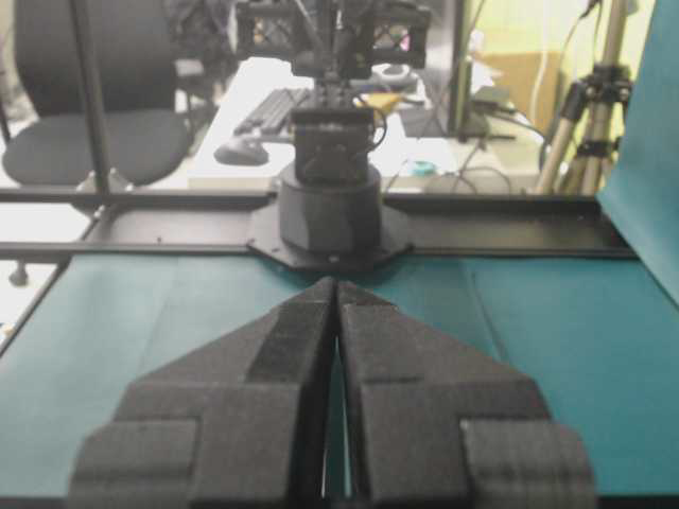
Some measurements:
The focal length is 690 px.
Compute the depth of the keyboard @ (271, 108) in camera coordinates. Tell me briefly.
Around 159.2 centimetres.

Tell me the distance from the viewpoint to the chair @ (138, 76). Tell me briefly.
Roughly 184.3 centimetres.

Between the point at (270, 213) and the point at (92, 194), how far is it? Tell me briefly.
The distance is about 24.5 centimetres.

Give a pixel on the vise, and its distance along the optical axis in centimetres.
This photo doesn't show any vise.

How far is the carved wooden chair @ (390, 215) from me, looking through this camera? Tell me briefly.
There isn't a carved wooden chair in this view.

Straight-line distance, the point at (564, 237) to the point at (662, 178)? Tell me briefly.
Looks like 14.3 centimetres.

